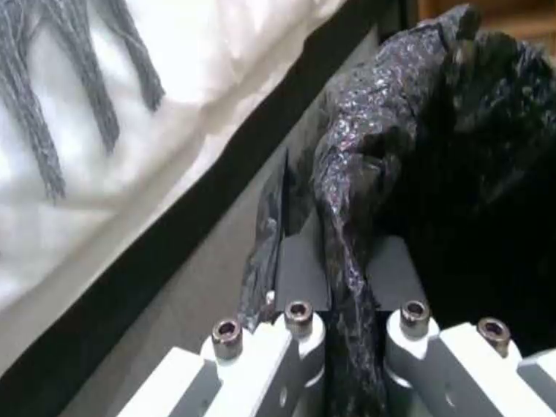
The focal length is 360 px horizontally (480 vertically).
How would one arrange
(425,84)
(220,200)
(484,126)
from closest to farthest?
(425,84) < (484,126) < (220,200)

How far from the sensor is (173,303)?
46.2cm

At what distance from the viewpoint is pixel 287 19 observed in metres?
0.53

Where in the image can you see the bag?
(350,200)

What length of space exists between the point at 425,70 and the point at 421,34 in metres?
0.01

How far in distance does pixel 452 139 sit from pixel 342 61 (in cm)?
75.0

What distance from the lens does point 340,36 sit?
0.82 metres

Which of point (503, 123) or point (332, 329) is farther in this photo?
point (503, 123)

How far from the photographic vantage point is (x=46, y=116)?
0.896 ft

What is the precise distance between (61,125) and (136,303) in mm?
177

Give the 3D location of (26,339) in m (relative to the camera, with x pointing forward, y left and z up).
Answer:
(0.288, 0.194, -0.077)

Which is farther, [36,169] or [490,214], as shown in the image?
[36,169]

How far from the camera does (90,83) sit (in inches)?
11.61

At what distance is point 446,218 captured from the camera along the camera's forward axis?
0.17 meters

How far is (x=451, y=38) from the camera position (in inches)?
5.13

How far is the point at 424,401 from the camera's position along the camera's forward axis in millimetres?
84

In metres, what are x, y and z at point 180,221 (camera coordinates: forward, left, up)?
(0.440, 0.116, -0.012)

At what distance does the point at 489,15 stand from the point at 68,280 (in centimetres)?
138.5
